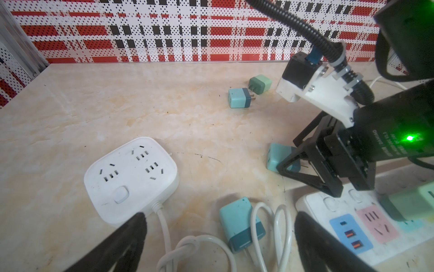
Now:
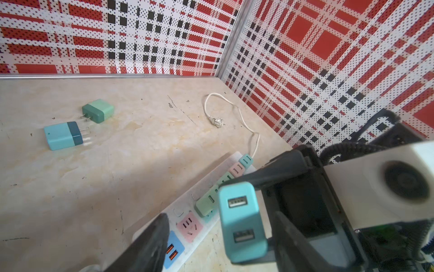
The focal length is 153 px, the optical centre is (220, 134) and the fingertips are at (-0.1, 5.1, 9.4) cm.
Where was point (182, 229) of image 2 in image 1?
[364, 220]
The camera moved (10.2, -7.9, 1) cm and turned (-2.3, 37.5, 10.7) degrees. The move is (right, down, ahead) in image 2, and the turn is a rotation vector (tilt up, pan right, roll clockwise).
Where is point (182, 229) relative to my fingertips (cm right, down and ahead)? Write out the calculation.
Same point in image 1: (364, 220)
Lens distortion: small
With the camera's turn undone = (364, 220) rotated by (2.3, -37.5, -10.7) degrees = (243, 177)
Disparity in x = 243 − 182 = 61 px
Pixels from centre = 243 − 220 = 23 px
Depth = (focal length × move right − pixels from centre × move ahead) / disparity = (153 × 10.2 − 23 × 1) / 61 = (1560.6 − 23) / 61 = 1537.6 / 61 = 25.2 cm
Right of the camera ≈ -6.4 cm
Down from the camera ≈ 14.7 cm
From the fingertips = (right, down, depth) − fingertips = (-6.4, 14.7, 25.2) − (-0.1, 5.1, 9.4) = (-6.3, 9.6, 15.8) cm
Between the fingers? no
